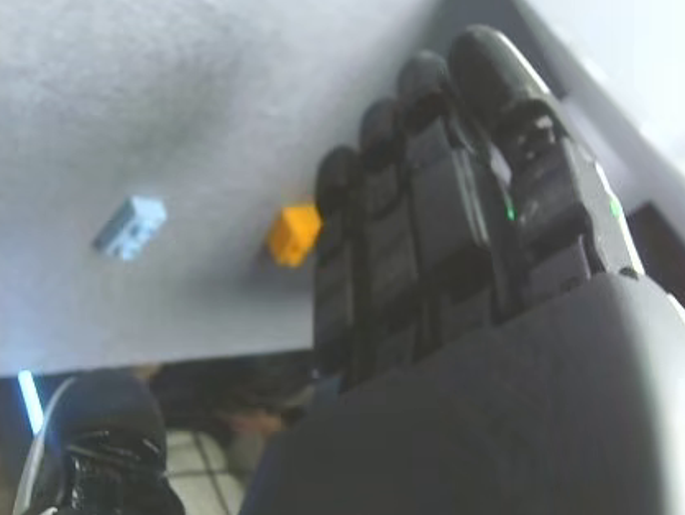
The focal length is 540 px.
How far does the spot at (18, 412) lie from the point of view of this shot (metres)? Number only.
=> 0.553
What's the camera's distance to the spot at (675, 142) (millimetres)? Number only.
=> 161
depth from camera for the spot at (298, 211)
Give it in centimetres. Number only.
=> 32.1
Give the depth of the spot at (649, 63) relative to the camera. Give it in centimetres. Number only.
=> 16.8
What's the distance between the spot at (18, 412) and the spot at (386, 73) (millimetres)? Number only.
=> 515
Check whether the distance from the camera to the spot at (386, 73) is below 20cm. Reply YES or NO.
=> NO
